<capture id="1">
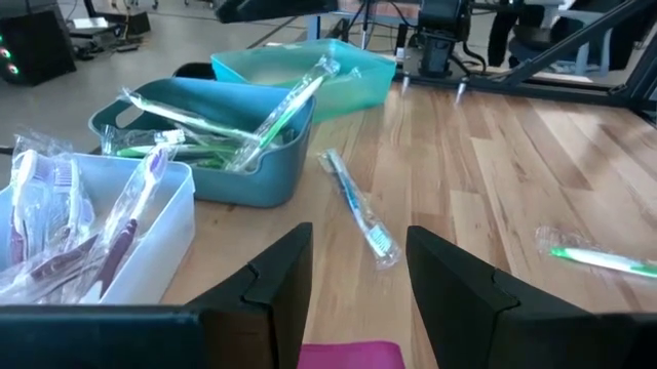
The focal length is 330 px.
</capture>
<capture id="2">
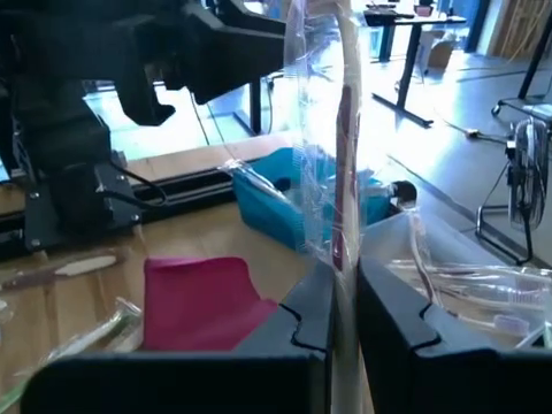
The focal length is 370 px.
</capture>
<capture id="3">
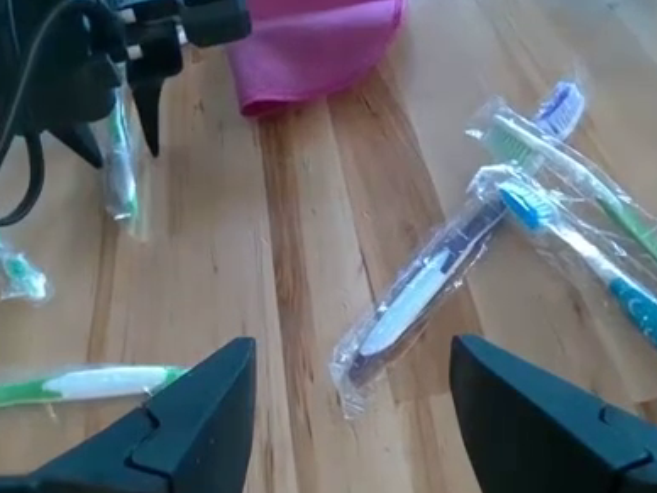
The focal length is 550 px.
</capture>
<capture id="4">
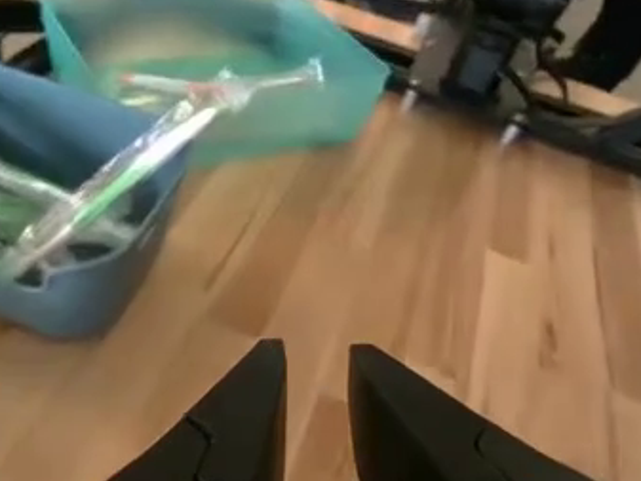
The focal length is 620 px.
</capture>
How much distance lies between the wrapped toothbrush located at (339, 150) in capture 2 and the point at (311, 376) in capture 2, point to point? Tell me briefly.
8.0 cm or so.
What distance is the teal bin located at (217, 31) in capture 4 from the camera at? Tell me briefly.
Estimated at 63.7 cm.
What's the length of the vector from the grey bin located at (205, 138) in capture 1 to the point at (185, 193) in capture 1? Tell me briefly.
About 10.3 cm.
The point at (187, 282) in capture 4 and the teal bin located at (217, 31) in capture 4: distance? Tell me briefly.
My estimate is 34.0 cm.
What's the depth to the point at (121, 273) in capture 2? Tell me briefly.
Looks like 44.1 cm.
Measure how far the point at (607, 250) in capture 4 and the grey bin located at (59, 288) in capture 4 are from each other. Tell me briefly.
Roughly 44.9 cm in a straight line.
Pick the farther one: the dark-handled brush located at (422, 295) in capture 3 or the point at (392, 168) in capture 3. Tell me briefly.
I think the point at (392, 168) in capture 3.
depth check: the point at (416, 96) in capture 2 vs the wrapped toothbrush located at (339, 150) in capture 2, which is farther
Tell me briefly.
The point at (416, 96) in capture 2 is deeper.
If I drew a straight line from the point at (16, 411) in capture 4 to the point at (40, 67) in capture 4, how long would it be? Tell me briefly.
It's about 34.3 cm.
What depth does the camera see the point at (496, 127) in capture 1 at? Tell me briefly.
Roughly 52.6 cm from the viewpoint.
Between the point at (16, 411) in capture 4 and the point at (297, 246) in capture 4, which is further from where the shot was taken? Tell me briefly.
I'd go with the point at (297, 246) in capture 4.
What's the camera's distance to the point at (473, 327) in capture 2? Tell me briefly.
Looks like 35.7 cm.
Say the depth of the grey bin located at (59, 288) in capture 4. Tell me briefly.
It's roughly 29.5 cm from the lens.
